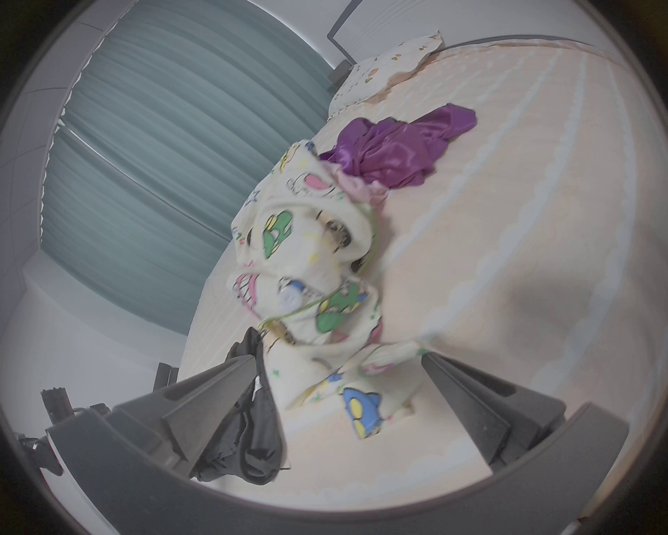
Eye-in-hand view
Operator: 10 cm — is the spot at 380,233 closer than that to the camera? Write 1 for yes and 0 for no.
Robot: 0
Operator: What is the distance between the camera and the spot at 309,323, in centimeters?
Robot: approx. 12.4 cm
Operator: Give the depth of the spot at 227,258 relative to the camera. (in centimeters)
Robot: approx. 92.3 cm
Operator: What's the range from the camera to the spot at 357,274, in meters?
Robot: approx. 0.182 m
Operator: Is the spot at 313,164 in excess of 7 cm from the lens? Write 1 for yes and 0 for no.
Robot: 1
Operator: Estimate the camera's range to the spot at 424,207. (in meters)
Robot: approx. 0.168 m
